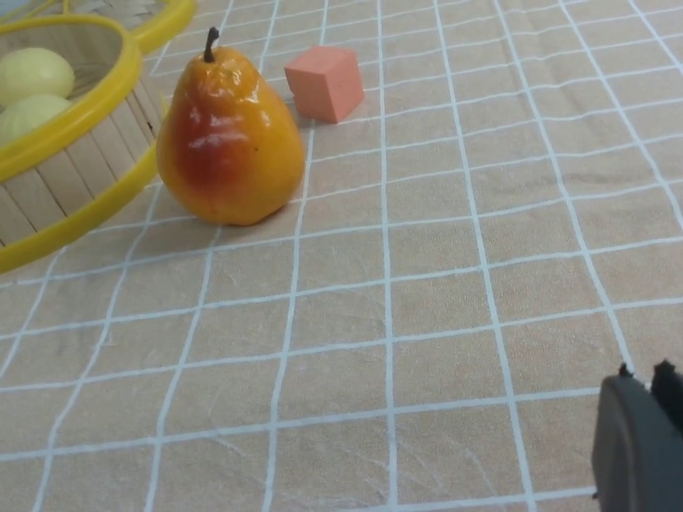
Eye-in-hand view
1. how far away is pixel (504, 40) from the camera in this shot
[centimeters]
46.3 cm
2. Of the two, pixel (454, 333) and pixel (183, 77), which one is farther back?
Pixel (183, 77)
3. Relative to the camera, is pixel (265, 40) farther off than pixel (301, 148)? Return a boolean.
True
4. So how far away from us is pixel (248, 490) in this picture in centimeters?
24.6 cm
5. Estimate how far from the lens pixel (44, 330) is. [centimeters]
34.3 cm
